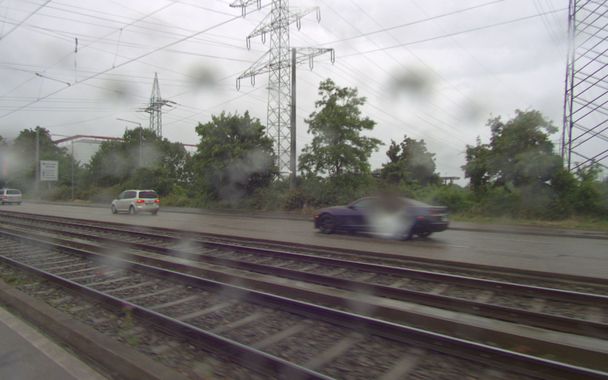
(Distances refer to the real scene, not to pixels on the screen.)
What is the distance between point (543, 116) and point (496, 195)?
591 centimetres

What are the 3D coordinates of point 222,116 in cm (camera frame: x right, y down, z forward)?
(-664, -575, 3014)

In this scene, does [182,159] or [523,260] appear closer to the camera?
[523,260]

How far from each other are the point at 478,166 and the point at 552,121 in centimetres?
438

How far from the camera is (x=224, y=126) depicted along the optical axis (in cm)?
3005

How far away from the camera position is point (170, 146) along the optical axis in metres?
56.5

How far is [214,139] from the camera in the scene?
95.8 ft

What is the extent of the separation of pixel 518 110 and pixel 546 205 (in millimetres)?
5267

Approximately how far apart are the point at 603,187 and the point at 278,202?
1815cm

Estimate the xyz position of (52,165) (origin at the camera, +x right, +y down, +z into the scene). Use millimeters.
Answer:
(-38449, -3649, 55361)

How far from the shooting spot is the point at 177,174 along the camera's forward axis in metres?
57.1

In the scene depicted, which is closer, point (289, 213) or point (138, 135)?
point (289, 213)

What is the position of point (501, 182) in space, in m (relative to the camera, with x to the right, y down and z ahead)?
(10.56, -0.42, 21.29)

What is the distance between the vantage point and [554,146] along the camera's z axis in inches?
763

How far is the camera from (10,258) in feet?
29.0

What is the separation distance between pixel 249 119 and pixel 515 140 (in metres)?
18.6

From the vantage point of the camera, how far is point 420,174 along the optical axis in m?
36.3

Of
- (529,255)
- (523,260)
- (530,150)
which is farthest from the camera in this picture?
(530,150)

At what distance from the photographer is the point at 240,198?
1207 inches

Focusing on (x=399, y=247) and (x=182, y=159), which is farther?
(x=182, y=159)

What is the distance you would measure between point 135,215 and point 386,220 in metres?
17.4

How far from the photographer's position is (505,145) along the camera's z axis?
20.2 metres

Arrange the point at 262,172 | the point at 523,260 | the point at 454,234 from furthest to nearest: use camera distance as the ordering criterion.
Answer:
the point at 262,172, the point at 454,234, the point at 523,260
